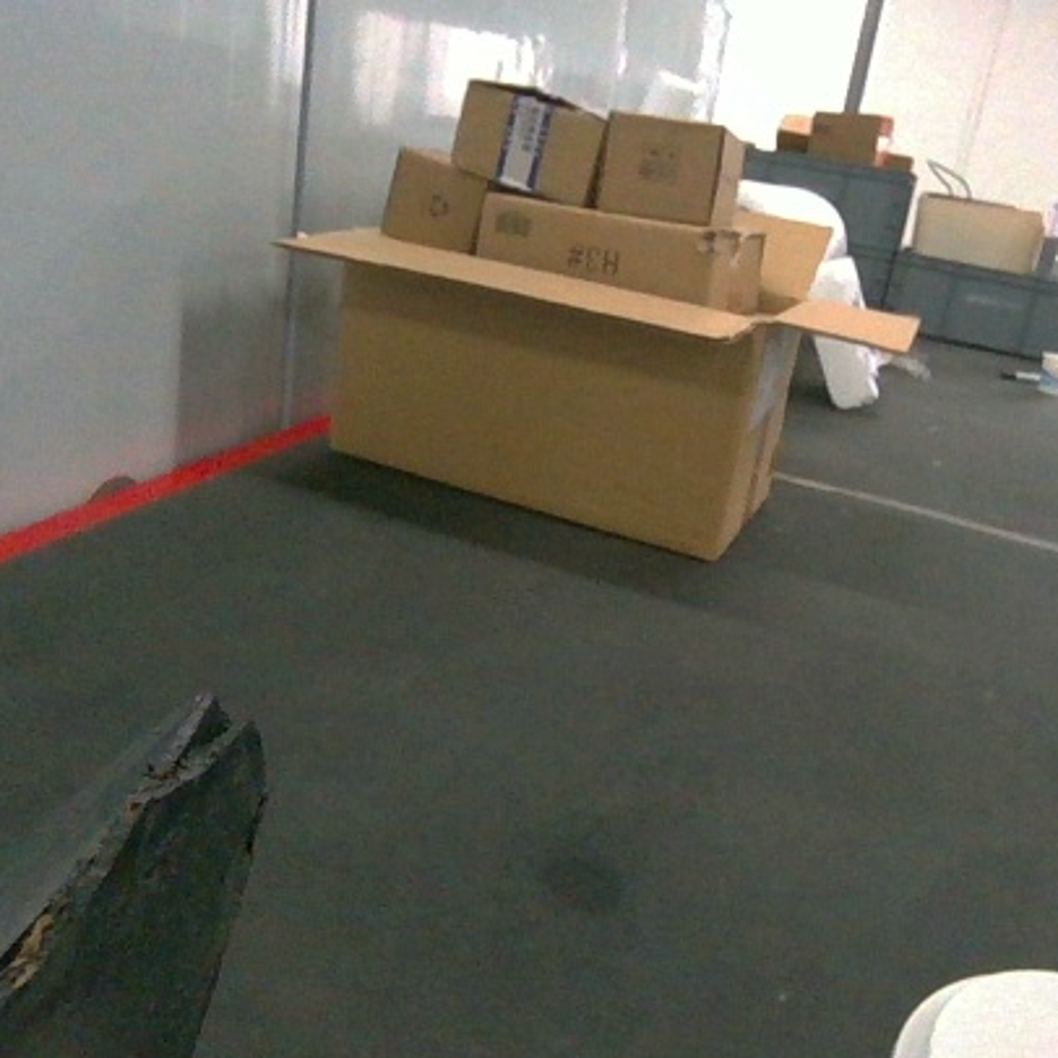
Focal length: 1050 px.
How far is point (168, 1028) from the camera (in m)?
0.083
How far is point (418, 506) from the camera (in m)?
1.084
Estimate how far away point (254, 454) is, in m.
1.161
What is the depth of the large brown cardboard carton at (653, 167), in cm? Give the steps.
Physical size: about 14.1 cm
Edge pixels: (602, 160), (739, 179)
Size in pixels = sqrt((739 - 602)^2 + (179 - 160)^2) = 138 px
Distance from the camera = focal length * physical size / size in pixels = 1050 * 14.1 / 138 = 107.3 cm
